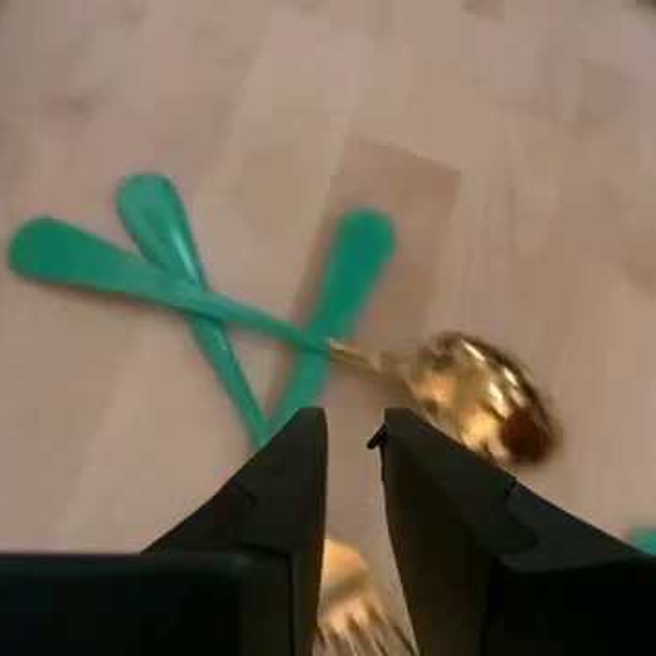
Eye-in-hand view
From what the wrist cam shows, up or down to be dead-on the teal-handled spoon seen at column 152, row 212?
[A] up
[B] down

A

so is the teal-handled spoon seen at column 152, row 212 left of the tool tip or what
[A] Yes
[B] No

A

how far in front of the tool tip is the teal-handled spoon seen at column 152, row 212, along the approach
[A] 0.114 meters
[B] 0.193 meters
[C] 0.068 meters

A

